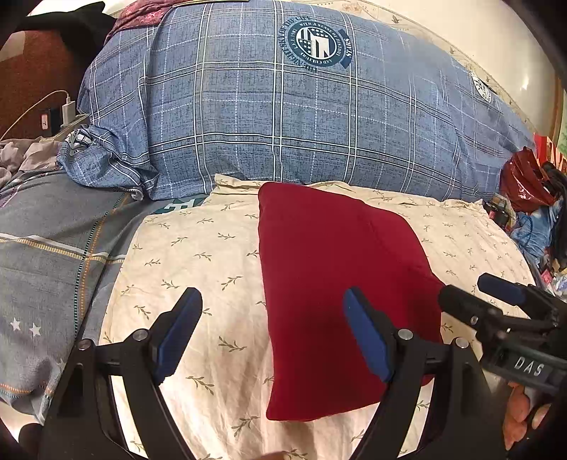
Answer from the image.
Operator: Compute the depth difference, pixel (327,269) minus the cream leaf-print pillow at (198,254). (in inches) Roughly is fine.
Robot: -3 inches
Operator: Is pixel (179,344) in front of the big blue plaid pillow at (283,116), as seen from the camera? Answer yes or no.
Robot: yes
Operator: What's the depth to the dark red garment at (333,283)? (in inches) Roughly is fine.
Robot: 7 inches
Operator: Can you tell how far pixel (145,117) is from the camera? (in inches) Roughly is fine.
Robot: 13 inches
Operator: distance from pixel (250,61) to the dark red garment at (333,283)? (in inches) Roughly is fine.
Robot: 16 inches
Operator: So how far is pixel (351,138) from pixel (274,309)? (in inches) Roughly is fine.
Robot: 14 inches
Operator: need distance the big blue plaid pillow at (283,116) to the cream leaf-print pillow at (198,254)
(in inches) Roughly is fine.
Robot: 11 inches
